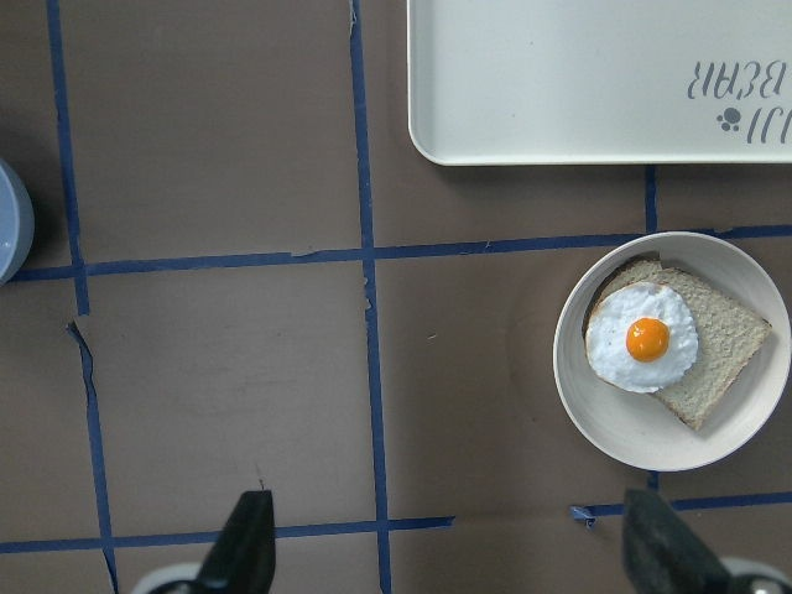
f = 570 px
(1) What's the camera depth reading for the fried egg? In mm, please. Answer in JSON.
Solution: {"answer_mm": 457}
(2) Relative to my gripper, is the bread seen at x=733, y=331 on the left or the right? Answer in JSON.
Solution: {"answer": "right"}
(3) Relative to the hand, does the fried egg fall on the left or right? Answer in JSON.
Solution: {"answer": "right"}
